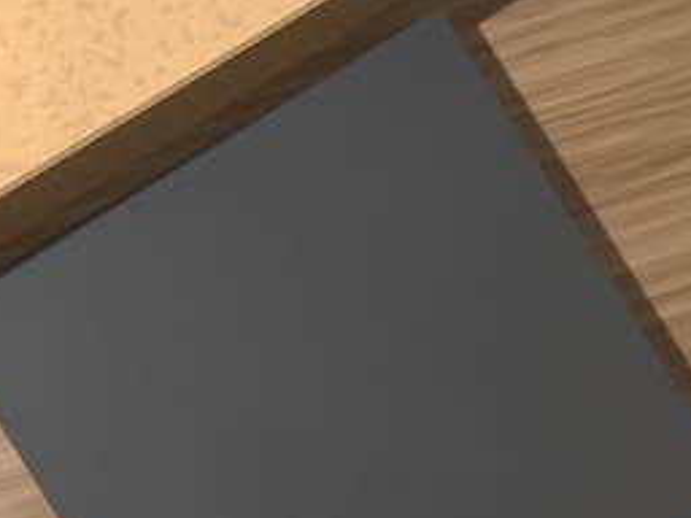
The tile @ column 338, row 414 sits 6 inches from the camera.
Along the camera's viewing axis, pixel column 465, row 314 is 6 inches out.
The vector from the tile @ column 338, row 414 to pixel column 255, row 295 has a length of 1 inch.
The actual distance between pixel column 452, row 195 and pixel column 341, row 457 is close to 2 inches.
From the viewpoint of this photo, pixel column 103, row 141 is 6 inches away.
Pixel column 166, row 513 sits 6 inches from the camera.
The camera's distance to pixel column 255, row 295 comes out to 6 inches.
